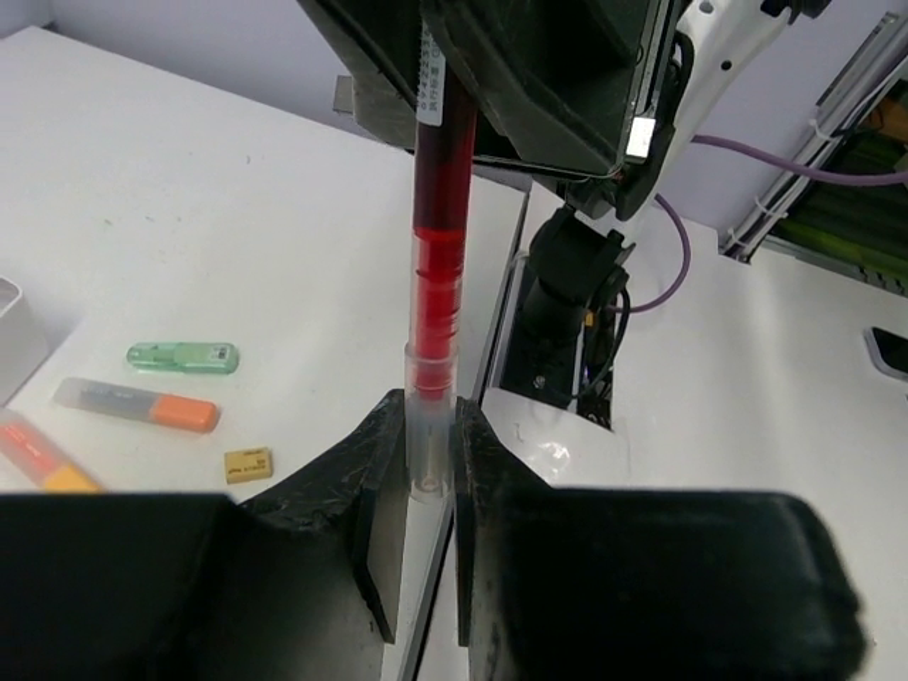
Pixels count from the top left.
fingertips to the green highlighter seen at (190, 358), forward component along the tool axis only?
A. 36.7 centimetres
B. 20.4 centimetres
B. 20.4 centimetres

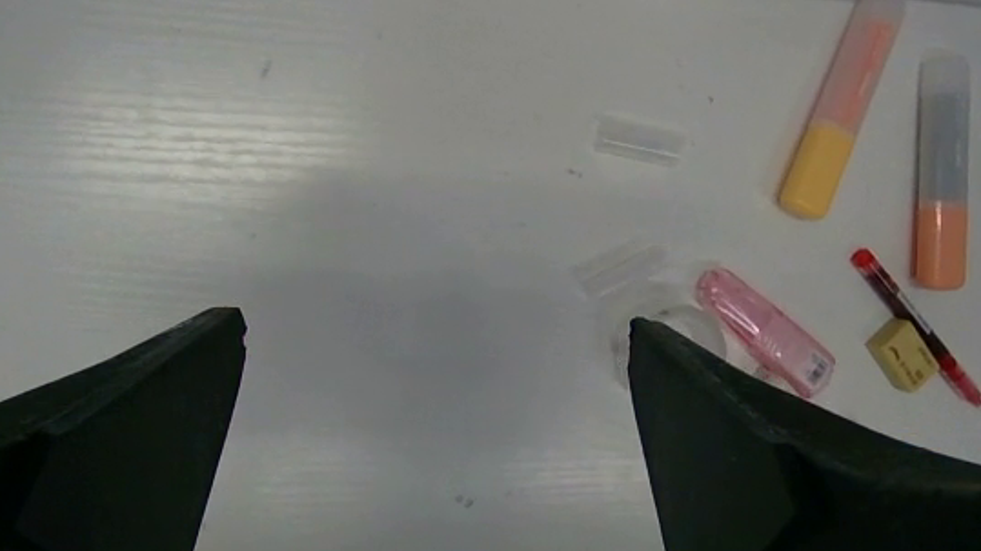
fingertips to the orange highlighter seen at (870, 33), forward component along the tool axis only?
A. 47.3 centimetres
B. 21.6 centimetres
B. 21.6 centimetres

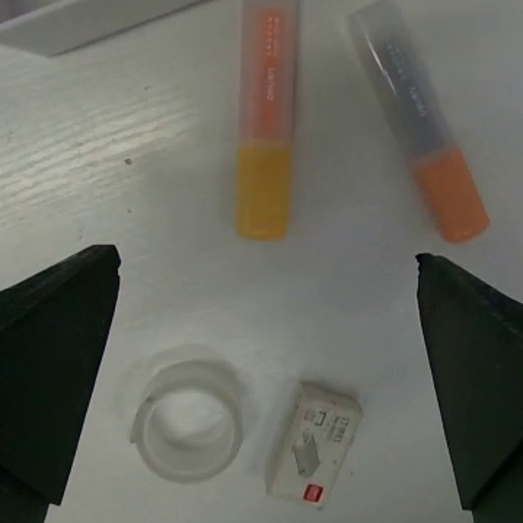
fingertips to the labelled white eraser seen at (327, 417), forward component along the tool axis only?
1.0 centimetres.

